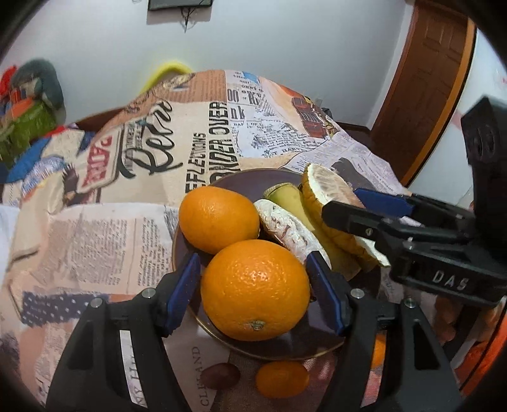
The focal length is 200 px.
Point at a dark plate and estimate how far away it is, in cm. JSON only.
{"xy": [310, 339], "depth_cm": 11.7}
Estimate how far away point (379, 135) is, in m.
1.82
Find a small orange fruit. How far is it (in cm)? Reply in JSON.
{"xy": [217, 218], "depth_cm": 12.6}
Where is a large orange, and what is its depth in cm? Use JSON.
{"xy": [254, 285], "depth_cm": 9.0}
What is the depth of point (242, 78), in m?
0.51
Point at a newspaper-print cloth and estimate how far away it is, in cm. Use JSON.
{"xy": [196, 129], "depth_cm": 34.9}
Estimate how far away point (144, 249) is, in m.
0.15
